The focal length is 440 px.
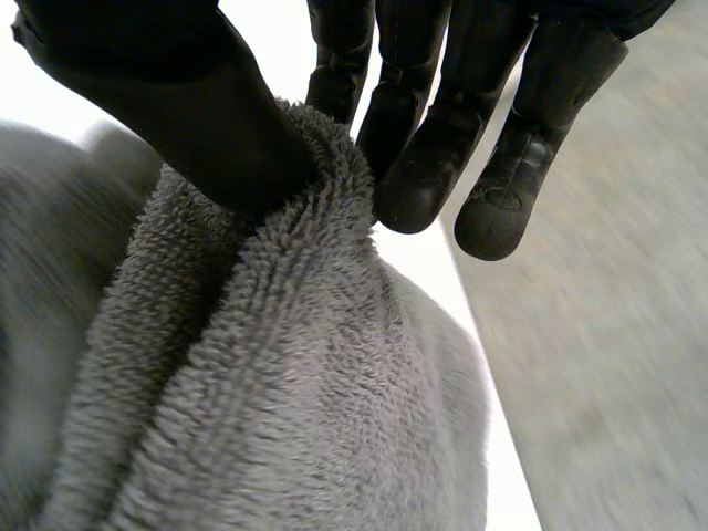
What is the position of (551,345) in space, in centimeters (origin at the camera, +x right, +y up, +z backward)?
(29.3, -12.2, -63.2)

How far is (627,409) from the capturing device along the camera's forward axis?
55.3cm

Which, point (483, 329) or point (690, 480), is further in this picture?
point (483, 329)

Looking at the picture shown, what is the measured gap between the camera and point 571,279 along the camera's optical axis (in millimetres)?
651

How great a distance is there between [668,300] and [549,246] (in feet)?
0.577

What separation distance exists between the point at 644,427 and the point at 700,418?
0.059 meters

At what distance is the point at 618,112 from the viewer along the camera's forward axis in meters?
0.708

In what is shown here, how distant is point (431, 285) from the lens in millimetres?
588

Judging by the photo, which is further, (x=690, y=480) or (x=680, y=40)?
(x=680, y=40)

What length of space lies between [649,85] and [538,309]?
409 mm

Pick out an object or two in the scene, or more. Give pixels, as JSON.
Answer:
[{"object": "towel", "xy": [289, 387]}]

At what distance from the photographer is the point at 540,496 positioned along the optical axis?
569mm

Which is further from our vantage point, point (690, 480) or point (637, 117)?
point (637, 117)

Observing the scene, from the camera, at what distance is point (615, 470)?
0.536 m

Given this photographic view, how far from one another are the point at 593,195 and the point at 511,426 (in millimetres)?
377

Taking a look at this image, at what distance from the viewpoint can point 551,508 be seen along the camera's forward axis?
1.829ft

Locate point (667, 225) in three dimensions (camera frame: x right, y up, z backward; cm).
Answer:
(44.6, 5.2, -60.6)

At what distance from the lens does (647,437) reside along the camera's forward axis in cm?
53.1
